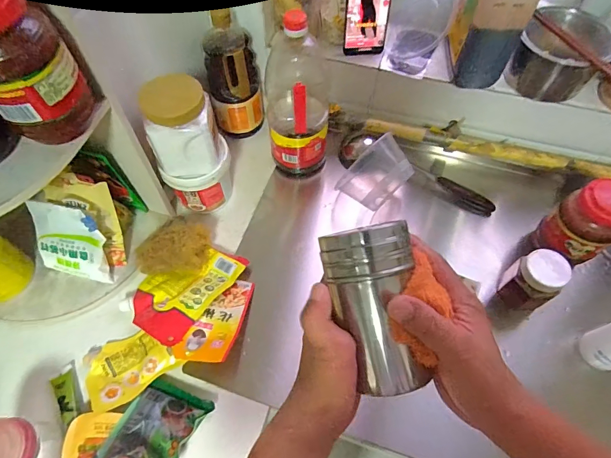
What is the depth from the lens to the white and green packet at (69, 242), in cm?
63.8
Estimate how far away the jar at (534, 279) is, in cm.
62.8
